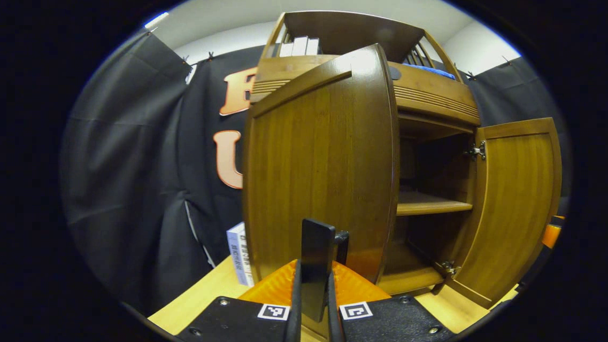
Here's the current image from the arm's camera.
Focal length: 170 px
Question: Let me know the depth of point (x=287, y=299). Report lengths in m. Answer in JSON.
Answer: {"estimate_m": 0.070}

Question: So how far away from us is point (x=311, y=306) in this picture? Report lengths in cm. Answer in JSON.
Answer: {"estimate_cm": 10.8}

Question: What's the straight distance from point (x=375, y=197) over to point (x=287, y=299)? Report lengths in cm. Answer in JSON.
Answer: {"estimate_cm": 10.5}

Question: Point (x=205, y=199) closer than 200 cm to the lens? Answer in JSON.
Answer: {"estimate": true}

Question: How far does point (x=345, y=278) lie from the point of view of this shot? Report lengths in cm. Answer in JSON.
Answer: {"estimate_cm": 9.3}

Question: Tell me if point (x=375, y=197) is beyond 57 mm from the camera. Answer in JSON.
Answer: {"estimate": true}

